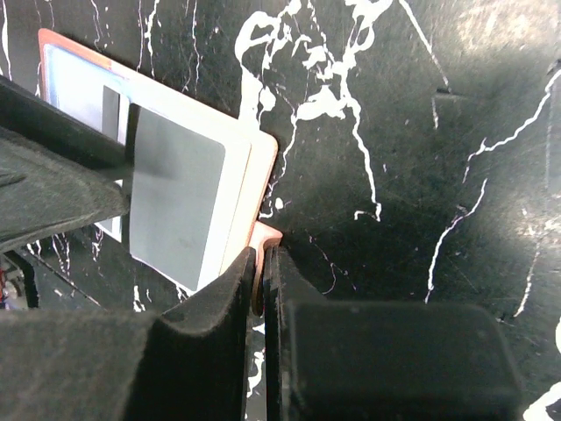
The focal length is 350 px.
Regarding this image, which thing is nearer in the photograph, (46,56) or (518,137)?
(518,137)

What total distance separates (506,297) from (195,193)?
131 millimetres

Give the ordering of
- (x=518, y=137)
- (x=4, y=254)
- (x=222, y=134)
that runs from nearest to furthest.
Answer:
1. (x=518, y=137)
2. (x=222, y=134)
3. (x=4, y=254)

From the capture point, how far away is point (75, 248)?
10.06 inches

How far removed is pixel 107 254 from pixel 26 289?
0.15m

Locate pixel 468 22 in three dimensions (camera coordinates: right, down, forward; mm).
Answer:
(54, -55, 98)

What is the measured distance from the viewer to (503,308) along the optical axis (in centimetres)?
11.6

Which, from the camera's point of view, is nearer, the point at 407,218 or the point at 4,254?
the point at 407,218

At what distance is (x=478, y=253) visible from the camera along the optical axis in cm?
11.5

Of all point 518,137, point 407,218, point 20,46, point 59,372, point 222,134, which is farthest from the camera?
point 20,46

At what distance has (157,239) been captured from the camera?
0.19m

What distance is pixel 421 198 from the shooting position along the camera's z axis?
4.68 inches

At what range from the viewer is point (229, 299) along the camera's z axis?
0.298 ft

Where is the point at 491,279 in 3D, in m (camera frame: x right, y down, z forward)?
(0.071, 0.022, 0.115)

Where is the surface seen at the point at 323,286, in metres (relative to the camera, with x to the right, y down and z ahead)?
(0.019, 0.032, 0.150)

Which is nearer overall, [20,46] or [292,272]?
[292,272]

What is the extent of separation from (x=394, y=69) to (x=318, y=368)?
105 millimetres

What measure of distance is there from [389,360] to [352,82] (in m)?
0.10

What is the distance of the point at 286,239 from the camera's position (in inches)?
6.04

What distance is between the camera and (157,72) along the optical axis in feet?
0.53

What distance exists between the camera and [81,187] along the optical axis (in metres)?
0.12

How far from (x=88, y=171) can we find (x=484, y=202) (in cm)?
13.8
